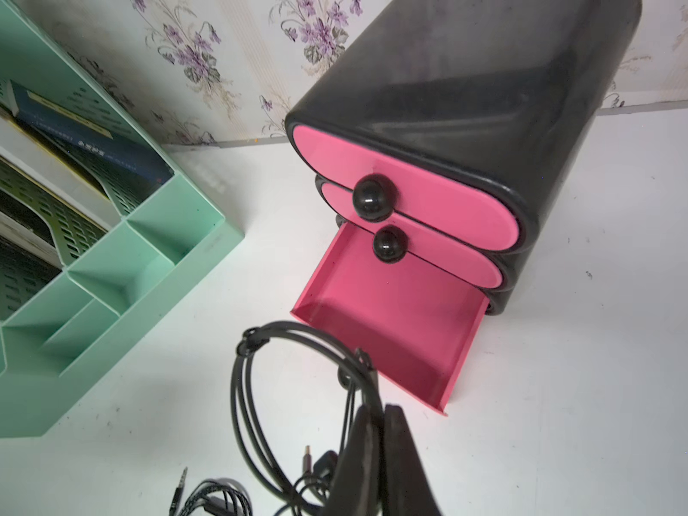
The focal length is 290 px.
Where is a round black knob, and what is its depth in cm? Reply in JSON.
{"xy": [389, 239], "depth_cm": 23.7}
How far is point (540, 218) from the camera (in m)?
0.154
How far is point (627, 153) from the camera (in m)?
0.338
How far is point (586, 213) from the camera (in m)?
0.317
